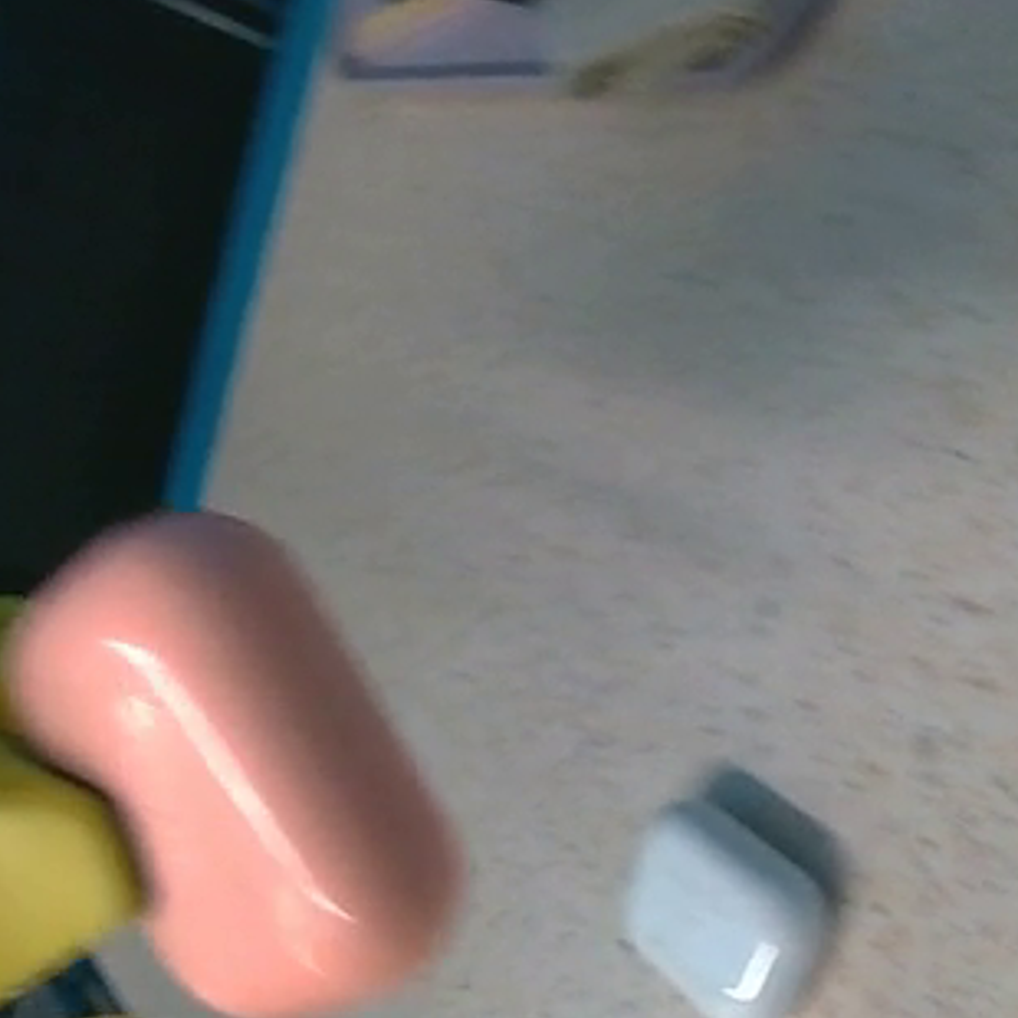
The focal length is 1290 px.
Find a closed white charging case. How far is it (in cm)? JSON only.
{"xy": [730, 904], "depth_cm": 30.8}
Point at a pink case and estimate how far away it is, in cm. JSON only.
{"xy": [241, 756], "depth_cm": 13.3}
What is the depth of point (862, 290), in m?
0.34
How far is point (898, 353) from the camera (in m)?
0.32
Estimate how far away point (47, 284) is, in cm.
63.9
